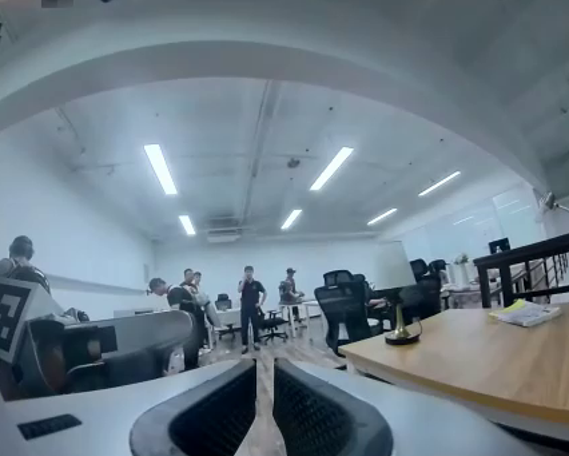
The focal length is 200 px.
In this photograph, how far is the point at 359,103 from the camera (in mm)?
3047

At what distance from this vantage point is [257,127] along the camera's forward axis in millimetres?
3008

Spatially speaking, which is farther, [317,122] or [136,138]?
[317,122]

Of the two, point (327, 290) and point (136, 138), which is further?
point (136, 138)

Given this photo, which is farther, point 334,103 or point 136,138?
point 334,103

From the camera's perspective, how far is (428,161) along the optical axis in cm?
473.9

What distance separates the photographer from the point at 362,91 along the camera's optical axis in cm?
122.2

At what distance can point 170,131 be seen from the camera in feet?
8.79

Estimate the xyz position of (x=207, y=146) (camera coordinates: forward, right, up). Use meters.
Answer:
(3.176, -1.243, 1.388)

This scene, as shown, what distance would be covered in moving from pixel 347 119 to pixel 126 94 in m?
3.33

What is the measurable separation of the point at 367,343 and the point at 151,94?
3203mm

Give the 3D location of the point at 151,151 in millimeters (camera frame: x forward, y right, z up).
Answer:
(2157, -1592, 991)

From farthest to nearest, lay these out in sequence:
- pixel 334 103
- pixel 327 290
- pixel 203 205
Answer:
1. pixel 203 205
2. pixel 334 103
3. pixel 327 290

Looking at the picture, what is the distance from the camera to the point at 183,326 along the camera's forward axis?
124 millimetres

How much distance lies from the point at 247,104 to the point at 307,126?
118.7cm

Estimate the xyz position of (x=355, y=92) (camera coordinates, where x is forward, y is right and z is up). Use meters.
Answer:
(1.224, 0.475, 0.896)

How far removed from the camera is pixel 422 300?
5.062ft

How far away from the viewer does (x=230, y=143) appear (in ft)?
10.67

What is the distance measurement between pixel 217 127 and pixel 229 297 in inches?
172.88

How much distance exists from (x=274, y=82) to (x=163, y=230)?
5236 mm

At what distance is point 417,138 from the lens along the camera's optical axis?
3938 mm

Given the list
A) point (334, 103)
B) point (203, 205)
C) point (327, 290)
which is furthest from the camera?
point (203, 205)

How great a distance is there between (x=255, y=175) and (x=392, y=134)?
2.92 metres
